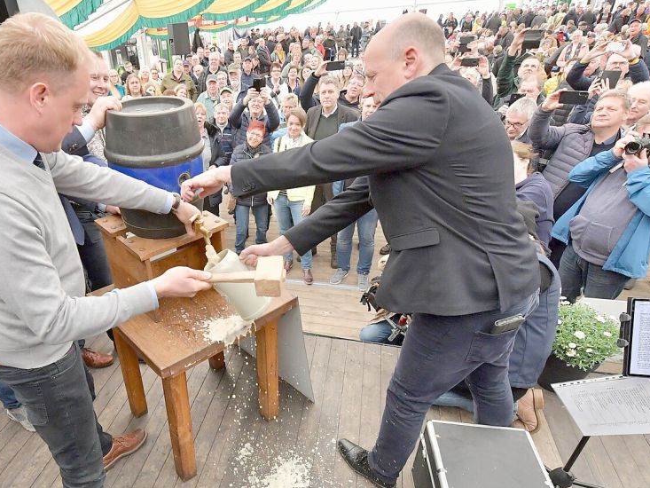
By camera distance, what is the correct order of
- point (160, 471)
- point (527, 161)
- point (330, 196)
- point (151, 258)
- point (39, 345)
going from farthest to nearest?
point (330, 196) > point (527, 161) > point (160, 471) > point (151, 258) > point (39, 345)

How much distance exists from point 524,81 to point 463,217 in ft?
14.5

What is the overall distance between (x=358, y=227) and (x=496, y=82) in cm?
458

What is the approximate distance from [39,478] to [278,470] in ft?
3.80

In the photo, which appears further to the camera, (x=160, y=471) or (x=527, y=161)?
(x=527, y=161)

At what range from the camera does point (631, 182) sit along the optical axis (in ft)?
8.97

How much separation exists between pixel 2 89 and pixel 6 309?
25.4 inches

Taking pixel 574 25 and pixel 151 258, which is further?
pixel 574 25

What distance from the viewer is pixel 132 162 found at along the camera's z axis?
160cm

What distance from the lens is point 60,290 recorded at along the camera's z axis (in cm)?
118

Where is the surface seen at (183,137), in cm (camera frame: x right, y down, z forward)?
(-54, -41, 160)

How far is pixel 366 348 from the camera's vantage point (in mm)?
2902

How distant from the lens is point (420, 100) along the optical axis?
4.39 feet

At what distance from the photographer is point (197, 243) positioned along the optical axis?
6.44 ft

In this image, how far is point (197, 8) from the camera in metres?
9.13

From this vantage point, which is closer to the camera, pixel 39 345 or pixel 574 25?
pixel 39 345

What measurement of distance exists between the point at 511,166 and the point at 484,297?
1.58 ft

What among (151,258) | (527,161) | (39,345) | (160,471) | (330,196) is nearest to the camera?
(39,345)

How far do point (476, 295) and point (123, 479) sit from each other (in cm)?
187

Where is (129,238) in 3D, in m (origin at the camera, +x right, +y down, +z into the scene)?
(-0.86, -0.03, 1.82)

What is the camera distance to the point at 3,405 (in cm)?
238

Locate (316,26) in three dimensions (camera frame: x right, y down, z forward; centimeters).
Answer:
(-50, -1189, 2299)

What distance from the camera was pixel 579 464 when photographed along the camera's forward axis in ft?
7.20
